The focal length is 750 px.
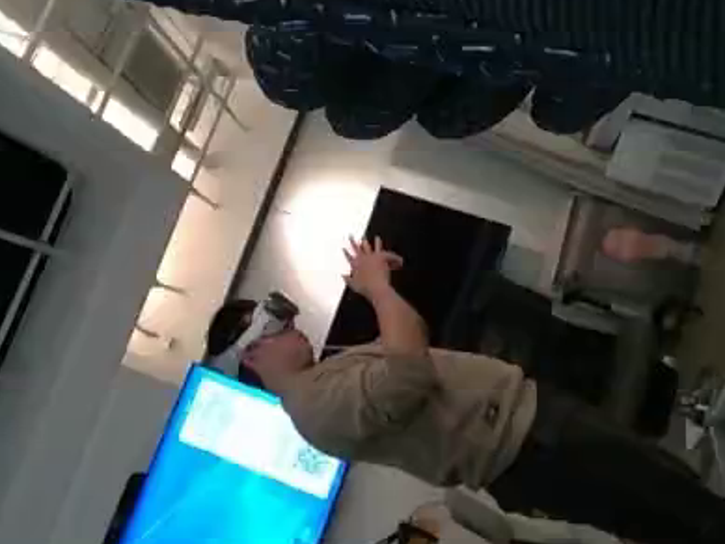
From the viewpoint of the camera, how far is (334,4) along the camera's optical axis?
9.0 centimetres

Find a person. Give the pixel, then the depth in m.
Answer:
[410,407], 1.513 m

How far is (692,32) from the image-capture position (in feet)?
0.245

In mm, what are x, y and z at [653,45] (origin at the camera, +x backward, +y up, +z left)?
(-77, 24, -31)

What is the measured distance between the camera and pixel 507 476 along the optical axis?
1565 millimetres

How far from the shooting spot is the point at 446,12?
8.5 centimetres

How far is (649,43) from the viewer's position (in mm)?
77

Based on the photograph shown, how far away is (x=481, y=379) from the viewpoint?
1580mm

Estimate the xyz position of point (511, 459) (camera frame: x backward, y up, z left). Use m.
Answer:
(-1.529, -0.371, -0.298)

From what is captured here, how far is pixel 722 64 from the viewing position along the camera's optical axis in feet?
0.243

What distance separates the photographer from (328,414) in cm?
155.9
